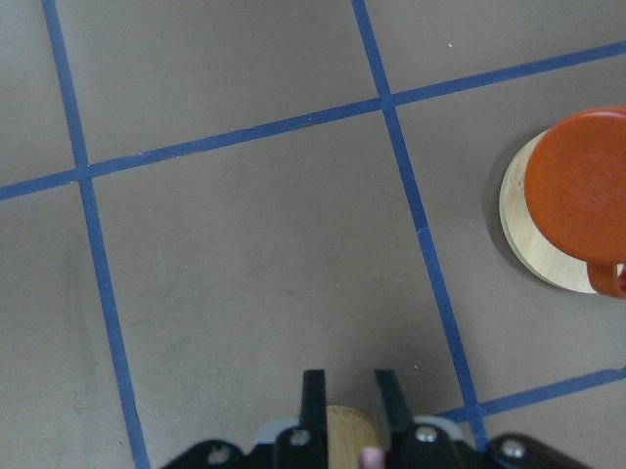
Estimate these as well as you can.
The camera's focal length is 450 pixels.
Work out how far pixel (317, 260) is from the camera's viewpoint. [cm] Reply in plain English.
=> About 34 centimeters.
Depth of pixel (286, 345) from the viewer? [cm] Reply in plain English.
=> That's 33 centimeters.
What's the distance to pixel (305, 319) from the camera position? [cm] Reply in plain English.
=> Its depth is about 33 centimeters.
